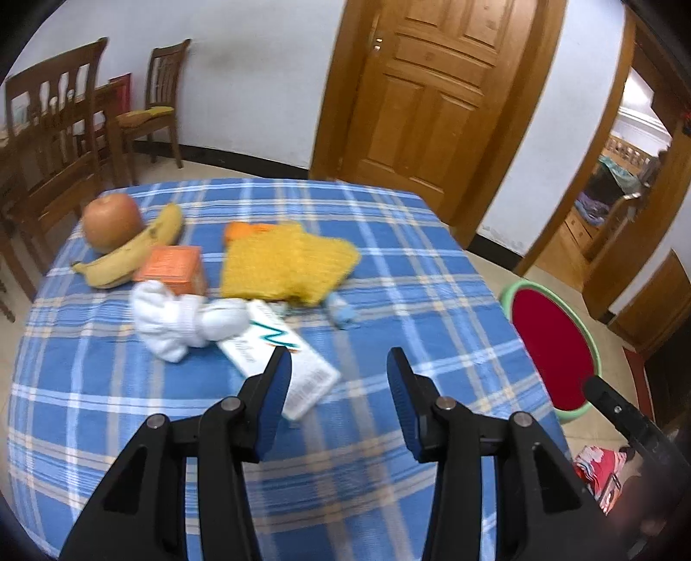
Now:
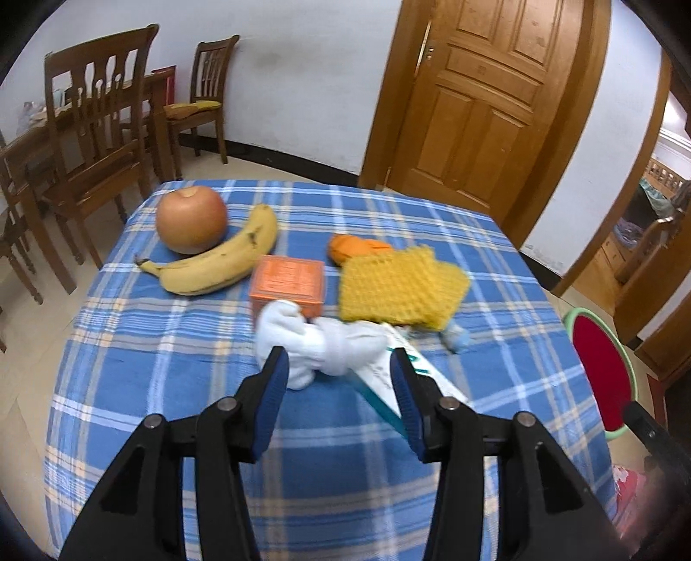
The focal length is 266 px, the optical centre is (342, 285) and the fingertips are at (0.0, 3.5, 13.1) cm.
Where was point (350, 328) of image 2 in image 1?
[211, 303]
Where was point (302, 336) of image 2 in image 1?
[161, 309]
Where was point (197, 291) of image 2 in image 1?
[110, 283]
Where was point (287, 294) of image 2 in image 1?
[162, 276]
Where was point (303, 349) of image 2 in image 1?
[162, 321]
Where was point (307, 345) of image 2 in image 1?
[165, 317]
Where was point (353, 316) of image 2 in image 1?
[228, 294]
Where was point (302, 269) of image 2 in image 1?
[179, 255]
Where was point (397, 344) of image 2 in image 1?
[261, 318]
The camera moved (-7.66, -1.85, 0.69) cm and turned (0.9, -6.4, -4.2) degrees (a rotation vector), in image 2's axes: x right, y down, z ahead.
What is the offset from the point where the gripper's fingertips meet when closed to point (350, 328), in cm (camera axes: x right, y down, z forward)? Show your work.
Same point in image 1: (211, 303)
Lens distortion: too large to triangulate
Depth ~ 15.5 cm
Right of the camera = (x - centre x) * depth / focal length = (350 - 342) * 15.5 / 266 = 0.5 cm
Down from the camera = (y - centre y) * depth / focal length = (328 - 285) * 15.5 / 266 = 2.5 cm
Offset = (right, down, depth) - fingertips = (0.5, 2.5, 15.5) - (0.0, 3.5, 13.1) = (0.5, -1.0, 2.4) cm
Between the fingers? no
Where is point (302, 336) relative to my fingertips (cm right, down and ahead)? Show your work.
Same point in image 1: (161, 309)
Lens distortion: too large to triangulate
Depth ~ 14.2 cm
Right of the camera = (x - centre x) * depth / focal length = (302 - 342) * 14.2 / 266 = -2.1 cm
Down from the camera = (y - centre y) * depth / focal length = (336 - 285) * 14.2 / 266 = 2.7 cm
Offset = (right, down, depth) - fingertips = (-2.1, 2.7, 14.2) - (0.0, 3.5, 13.1) = (-2.1, -0.8, 1.1) cm
Between the fingers? maybe
